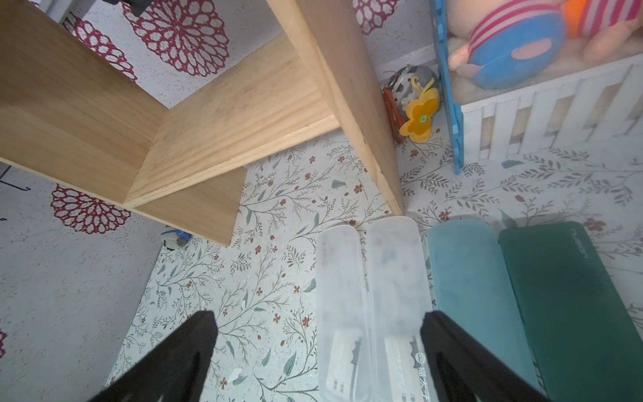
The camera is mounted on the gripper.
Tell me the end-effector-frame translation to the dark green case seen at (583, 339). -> Right: 0.240 m, down: 0.112 m, forward: 0.068 m.
